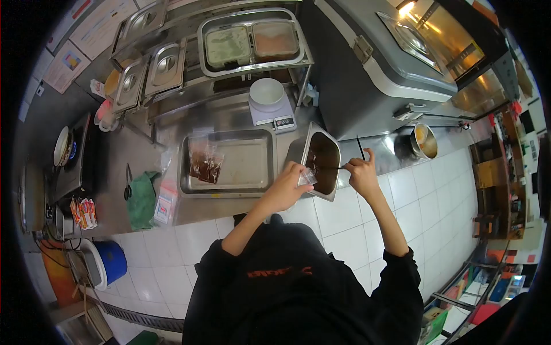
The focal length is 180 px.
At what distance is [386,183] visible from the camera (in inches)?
59.48

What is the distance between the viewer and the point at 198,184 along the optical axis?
524 mm

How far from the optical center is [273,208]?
32.4 centimetres

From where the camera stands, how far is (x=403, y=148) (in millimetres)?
652

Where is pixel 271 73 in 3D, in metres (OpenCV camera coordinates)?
(-0.039, -0.394, 0.583)

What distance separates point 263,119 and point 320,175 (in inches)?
10.11

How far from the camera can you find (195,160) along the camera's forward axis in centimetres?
51.3

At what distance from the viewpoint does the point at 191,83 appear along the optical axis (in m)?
0.35

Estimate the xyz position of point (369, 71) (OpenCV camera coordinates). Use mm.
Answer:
(167, -205, 264)

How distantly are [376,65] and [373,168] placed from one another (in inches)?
9.35

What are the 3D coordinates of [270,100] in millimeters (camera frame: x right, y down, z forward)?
(-39, -253, 543)

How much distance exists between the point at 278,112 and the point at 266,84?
103mm

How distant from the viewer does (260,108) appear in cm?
55.6

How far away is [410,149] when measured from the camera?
65.4cm

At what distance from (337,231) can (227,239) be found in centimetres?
121.5

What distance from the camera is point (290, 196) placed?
0.33 metres

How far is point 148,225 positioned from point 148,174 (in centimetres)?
18.0
